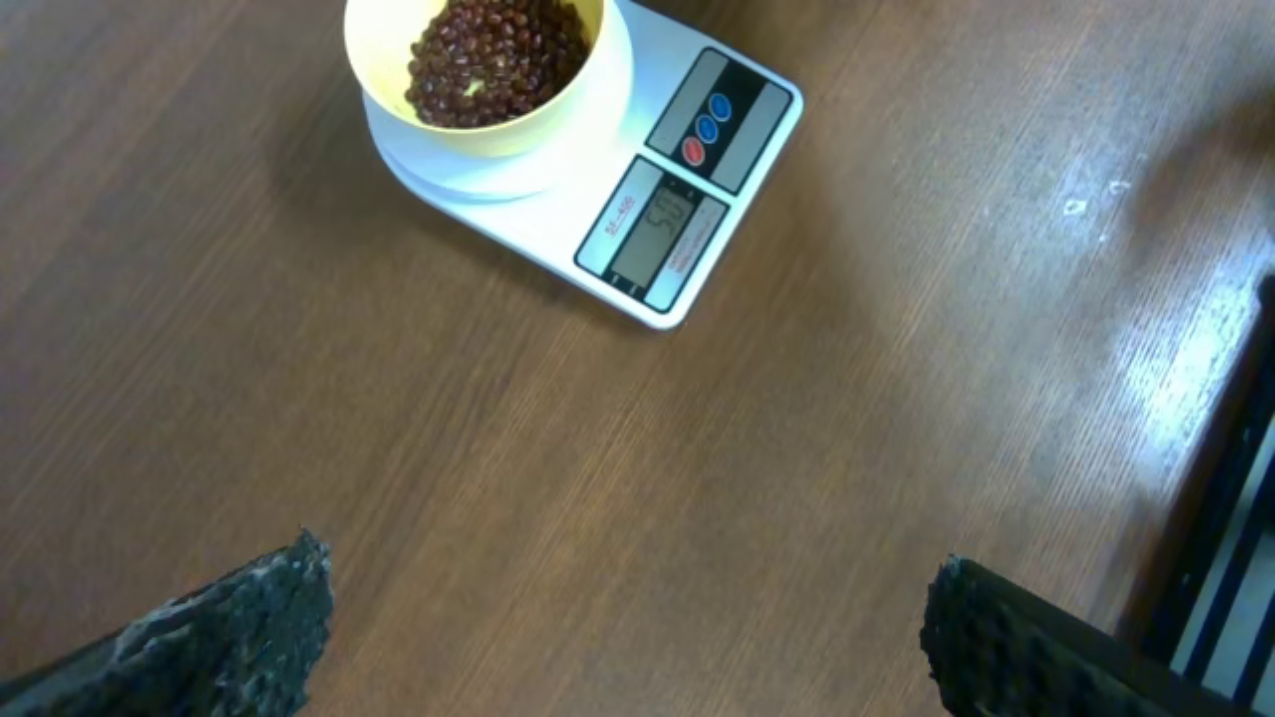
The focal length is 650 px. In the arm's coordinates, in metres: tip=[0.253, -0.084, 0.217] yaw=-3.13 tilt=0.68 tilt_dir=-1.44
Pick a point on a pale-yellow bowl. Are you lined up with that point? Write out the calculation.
Pale-yellow bowl: at (499, 138)
Going straight down, the gripper lands at: (678, 529)
Error right in the image ≈ -0.077 m
Error up in the image ≈ 0.172 m
Image right, in the arm's axes = (cos(yaw), sin(yaw)) = (cos(-3.13), sin(-3.13)) = (-1.000, -0.012)
Image up, in the arm's axes = (-sin(yaw), cos(yaw)) = (0.012, -1.000)
Move = error right × image right + error up × image up = -0.077 × (-1.000, -0.012) + 0.172 × (0.012, -1.000) = (0.079, -0.171) m
New position = tip + move = (0.253, -0.084) + (0.079, -0.171) = (0.332, -0.255) m
Length of the move = √(0.079² + (-0.171)²) = 0.188 m
Lined up (within 0.02 m)? 0.188 ≥ 0.02, so no
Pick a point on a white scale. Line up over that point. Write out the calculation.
White scale: at (618, 206)
Going straight down, the gripper lands at: (678, 529)
Error right in the image ≈ -0.029 m
Error up in the image ≈ 0.161 m
Image right, in the arm's axes = (cos(yaw), sin(yaw)) = (cos(-3.13), sin(-3.13)) = (-1.000, -0.012)
Image up, in the arm's axes = (-sin(yaw), cos(yaw)) = (0.012, -1.000)
Move = error right × image right + error up × image up = -0.029 × (-1.000, -0.012) + 0.161 × (0.012, -1.000) = (0.031, -0.161) m
New position = tip + move = (0.253, -0.084) + (0.031, -0.161) = (0.284, -0.245) m
Length of the move = √(0.031² + (-0.161)²) = 0.164 m
Lined up before moving (within 0.02 m)? 0.164 ≥ 0.02, so no
